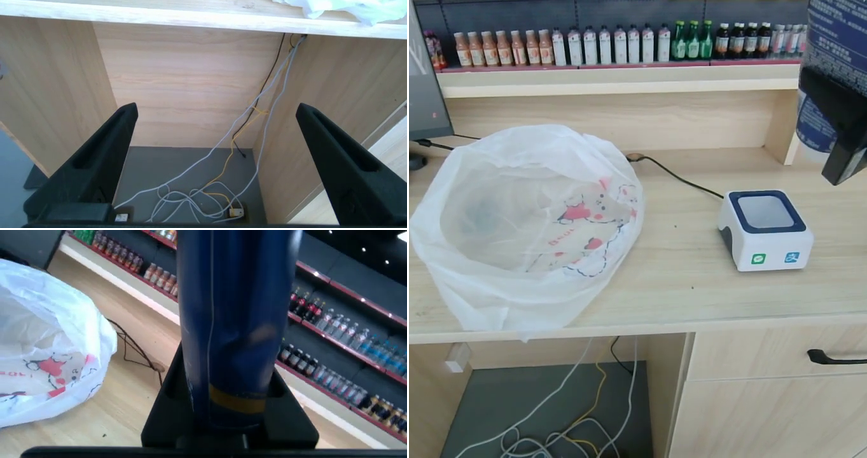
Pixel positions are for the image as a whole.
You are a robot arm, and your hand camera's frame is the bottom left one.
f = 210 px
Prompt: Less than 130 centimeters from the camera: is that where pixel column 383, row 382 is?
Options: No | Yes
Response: No

